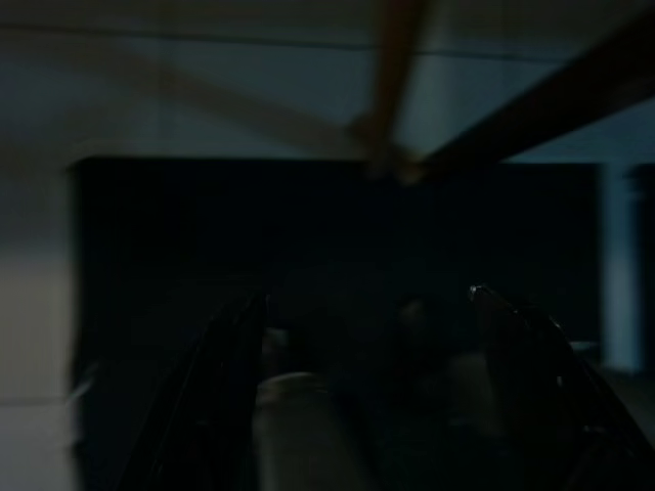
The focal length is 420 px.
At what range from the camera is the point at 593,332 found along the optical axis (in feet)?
2.341

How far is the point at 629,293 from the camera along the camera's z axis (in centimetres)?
72.8

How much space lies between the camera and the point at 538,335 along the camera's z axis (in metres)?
0.085

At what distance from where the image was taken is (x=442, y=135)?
660 mm

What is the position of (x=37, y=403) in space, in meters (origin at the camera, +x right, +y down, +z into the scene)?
(-0.421, 0.230, 0.579)

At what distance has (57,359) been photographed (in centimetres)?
58.4

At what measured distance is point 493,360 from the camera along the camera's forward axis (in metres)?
0.098

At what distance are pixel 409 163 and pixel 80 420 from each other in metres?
0.615

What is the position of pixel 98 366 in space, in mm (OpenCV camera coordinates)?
(-332, 177, 580)

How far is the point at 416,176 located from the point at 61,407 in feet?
2.047

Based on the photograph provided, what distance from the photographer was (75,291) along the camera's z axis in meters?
0.587

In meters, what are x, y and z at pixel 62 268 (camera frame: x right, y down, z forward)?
(-0.391, 0.038, 0.592)

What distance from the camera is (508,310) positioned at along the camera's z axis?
95 mm

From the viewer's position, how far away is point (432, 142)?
0.659 m

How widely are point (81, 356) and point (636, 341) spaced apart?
92.8 centimetres
